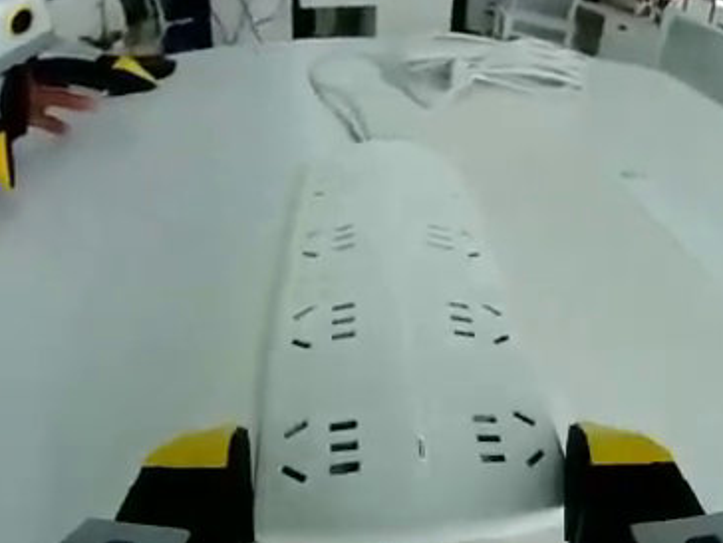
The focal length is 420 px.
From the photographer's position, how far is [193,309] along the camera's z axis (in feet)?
0.588

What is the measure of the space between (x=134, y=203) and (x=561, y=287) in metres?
0.258

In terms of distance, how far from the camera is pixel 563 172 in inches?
10.96

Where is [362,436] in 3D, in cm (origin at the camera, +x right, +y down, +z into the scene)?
(-0.1, 4.5, 10.8)

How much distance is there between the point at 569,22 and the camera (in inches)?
90.25

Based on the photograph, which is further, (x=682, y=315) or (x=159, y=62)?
(x=159, y=62)

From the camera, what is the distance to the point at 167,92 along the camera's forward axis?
415 mm

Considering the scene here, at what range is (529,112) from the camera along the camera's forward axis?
14.58 inches

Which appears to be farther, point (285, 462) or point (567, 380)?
point (567, 380)

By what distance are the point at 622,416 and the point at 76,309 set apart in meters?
0.252

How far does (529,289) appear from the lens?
188mm

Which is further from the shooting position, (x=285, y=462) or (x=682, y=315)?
(x=682, y=315)

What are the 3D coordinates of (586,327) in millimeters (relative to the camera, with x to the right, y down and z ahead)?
(101, 26, 169)

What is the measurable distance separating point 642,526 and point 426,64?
1.487ft

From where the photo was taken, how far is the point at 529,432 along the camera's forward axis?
4.21 inches

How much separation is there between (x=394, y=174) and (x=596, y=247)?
124 millimetres

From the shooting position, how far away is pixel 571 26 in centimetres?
229.4

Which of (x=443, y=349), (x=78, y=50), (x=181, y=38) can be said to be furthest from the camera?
(x=181, y=38)

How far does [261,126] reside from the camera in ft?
1.076

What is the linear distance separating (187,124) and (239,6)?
1750 millimetres

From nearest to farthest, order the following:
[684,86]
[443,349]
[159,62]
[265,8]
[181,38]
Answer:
1. [443,349]
2. [159,62]
3. [684,86]
4. [265,8]
5. [181,38]

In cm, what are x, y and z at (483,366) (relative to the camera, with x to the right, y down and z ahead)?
(3.8, 3.1, 12.7)

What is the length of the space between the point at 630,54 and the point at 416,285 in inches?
111.24
